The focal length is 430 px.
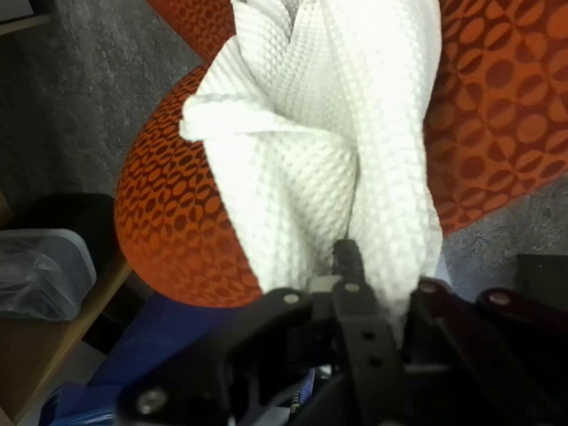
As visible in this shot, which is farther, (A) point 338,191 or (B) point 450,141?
(B) point 450,141

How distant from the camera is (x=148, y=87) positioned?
1283 millimetres

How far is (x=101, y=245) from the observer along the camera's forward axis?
1405 mm

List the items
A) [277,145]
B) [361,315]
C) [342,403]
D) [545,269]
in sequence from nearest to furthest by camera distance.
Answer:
[342,403], [361,315], [277,145], [545,269]

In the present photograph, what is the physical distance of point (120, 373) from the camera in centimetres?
120.7

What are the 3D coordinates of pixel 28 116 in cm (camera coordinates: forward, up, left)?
(142.1, 31.5, 83.8)

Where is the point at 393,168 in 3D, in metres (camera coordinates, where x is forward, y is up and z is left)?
(0.154, 0.016, -0.039)

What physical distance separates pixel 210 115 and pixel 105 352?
1833 mm

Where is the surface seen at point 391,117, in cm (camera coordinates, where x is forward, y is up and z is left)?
(15.8, 3.5, -3.9)

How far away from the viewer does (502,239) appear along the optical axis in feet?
4.34

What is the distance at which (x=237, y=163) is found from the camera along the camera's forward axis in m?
0.17

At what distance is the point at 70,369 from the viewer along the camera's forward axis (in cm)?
146.5

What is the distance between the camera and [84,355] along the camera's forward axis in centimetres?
165.7

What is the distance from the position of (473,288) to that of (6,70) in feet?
5.36

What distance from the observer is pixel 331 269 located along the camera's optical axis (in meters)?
0.16

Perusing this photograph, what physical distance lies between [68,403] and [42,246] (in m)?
0.43

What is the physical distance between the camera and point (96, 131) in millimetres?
1403

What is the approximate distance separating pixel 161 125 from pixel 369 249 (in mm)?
282

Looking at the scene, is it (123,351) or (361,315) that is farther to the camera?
(123,351)

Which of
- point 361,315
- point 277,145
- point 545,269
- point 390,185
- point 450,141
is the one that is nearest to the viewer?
point 361,315

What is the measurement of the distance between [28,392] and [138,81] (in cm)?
89.2

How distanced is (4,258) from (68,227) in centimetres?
18.7

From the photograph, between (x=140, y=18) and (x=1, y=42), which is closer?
(x=140, y=18)
